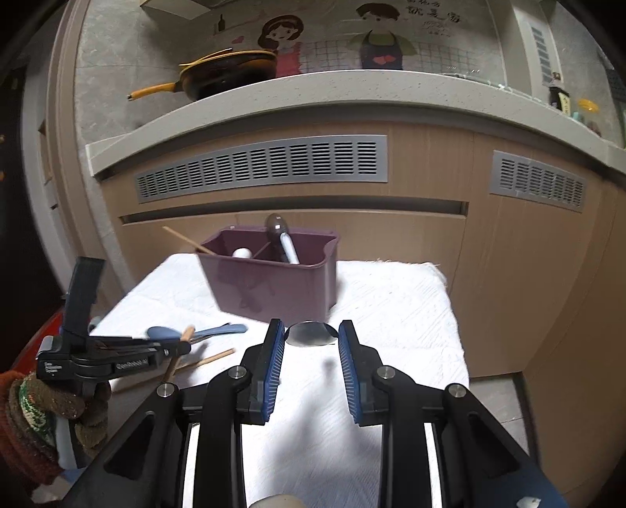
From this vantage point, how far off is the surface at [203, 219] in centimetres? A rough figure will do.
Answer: 49 cm
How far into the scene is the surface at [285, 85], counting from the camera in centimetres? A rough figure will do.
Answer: 29 cm
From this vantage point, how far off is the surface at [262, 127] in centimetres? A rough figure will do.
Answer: 36 cm
